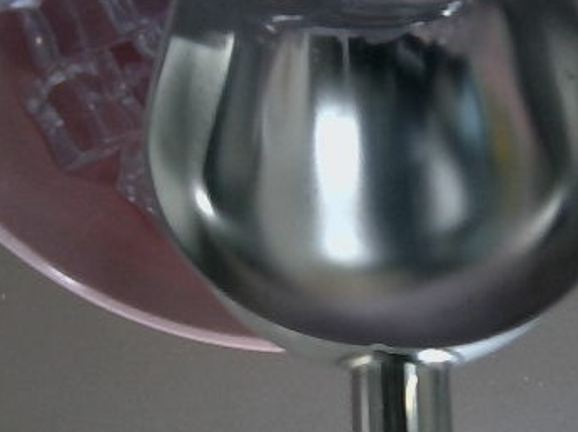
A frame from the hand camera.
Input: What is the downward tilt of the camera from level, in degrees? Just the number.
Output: 70
